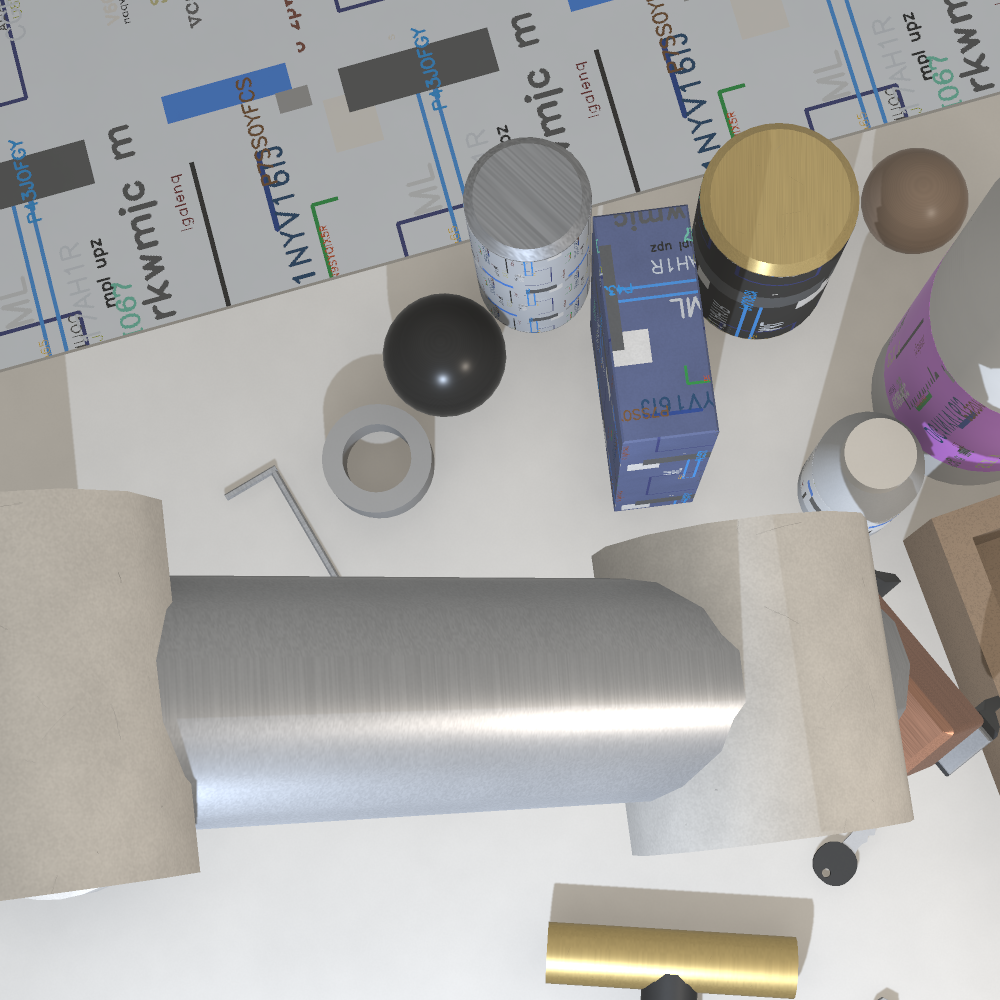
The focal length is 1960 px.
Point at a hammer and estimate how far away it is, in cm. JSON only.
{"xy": [672, 961], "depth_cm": 86.0}
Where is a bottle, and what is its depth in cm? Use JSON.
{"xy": [863, 469], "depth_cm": 81.5}
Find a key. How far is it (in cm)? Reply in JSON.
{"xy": [840, 858], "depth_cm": 88.7}
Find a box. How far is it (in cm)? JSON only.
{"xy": [651, 357], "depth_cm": 74.3}
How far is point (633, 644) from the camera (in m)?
0.538
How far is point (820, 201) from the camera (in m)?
0.810
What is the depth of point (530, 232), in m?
0.801
